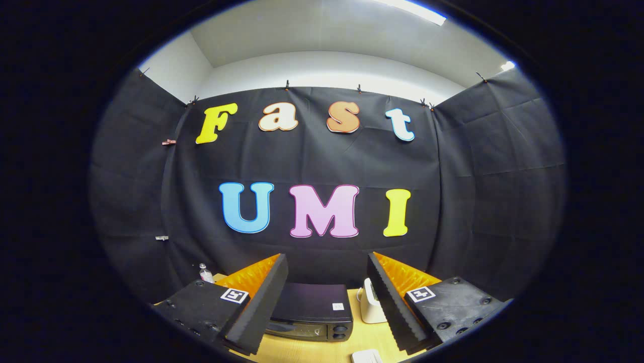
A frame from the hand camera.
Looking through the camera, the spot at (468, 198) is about 724mm away.
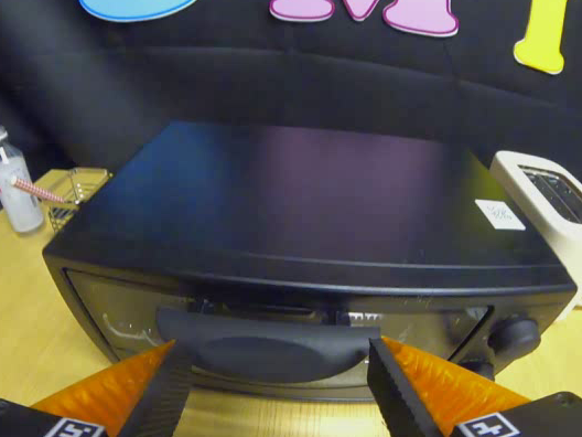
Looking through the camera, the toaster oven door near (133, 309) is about 181mm away.
